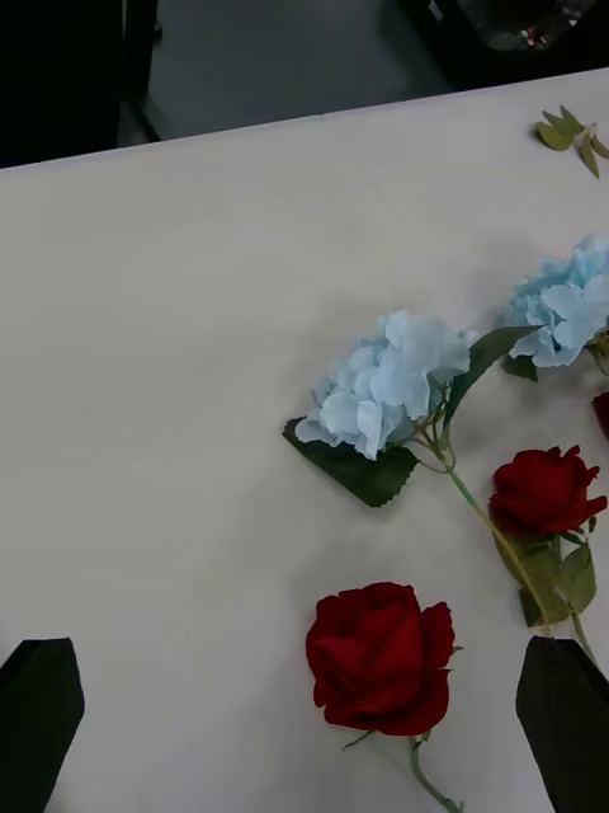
Input: How wide do my fingers need to spread to hold the red flower seen at (x=379, y=654) in cm?
Output: 8.3 cm
Input: depth from camera for the red flower seen at (x=379, y=654)
Give it in cm.
Output: 27.4 cm
Input: Could you estimate how far the blue flower seen at (x=387, y=381) is from the camera in cm?
Output: 30.4 cm
